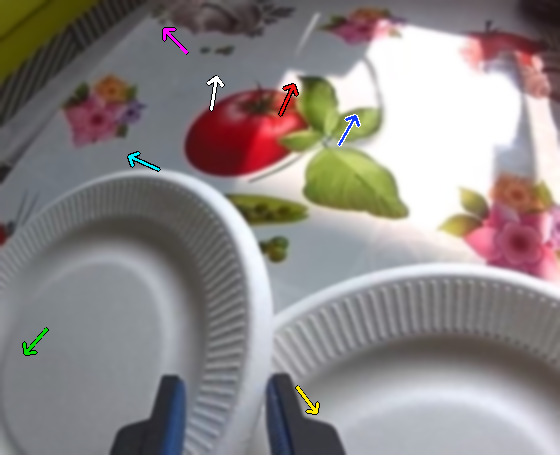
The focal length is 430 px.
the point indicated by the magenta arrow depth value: 0.283m
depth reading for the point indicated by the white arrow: 0.262m
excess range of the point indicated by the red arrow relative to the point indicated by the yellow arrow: 0.110m
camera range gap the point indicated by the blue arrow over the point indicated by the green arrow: 0.046m
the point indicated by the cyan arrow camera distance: 0.235m
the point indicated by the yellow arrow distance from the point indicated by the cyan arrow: 0.178m
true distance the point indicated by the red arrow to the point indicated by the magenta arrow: 0.120m
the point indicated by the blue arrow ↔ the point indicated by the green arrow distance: 0.194m
